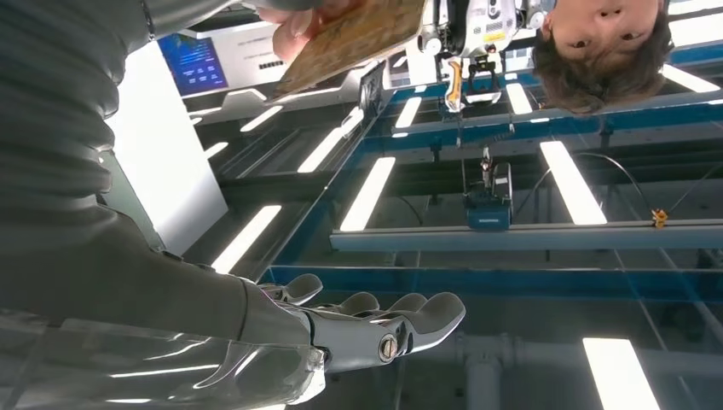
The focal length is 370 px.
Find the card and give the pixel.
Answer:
(354,38)

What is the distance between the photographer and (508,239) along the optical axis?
2.469 meters

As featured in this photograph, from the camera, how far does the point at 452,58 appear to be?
2.051 metres

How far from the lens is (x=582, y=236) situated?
89.62 inches

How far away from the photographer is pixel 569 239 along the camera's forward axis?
7.597ft
